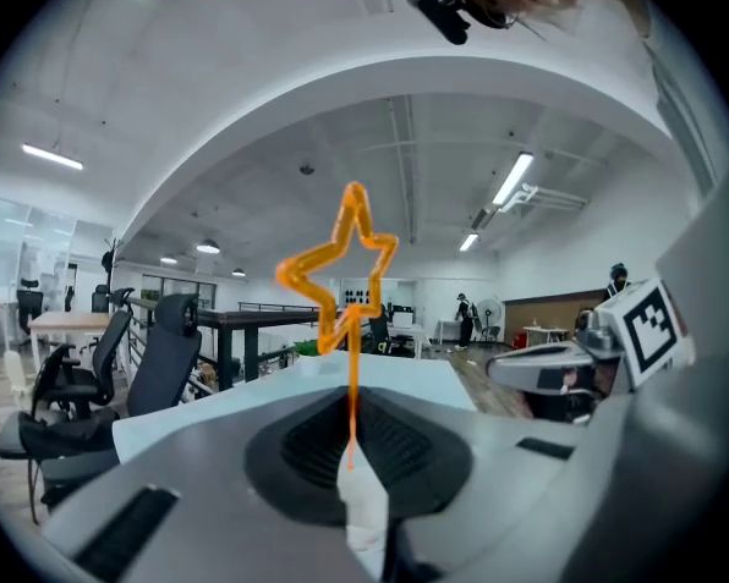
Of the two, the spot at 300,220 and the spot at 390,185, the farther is the spot at 300,220.
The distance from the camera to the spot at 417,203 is 12.2 feet.
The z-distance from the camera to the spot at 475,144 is 6.9 feet.
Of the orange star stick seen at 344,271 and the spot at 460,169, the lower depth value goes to the spot at 460,169.
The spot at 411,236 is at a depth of 17.4 feet.
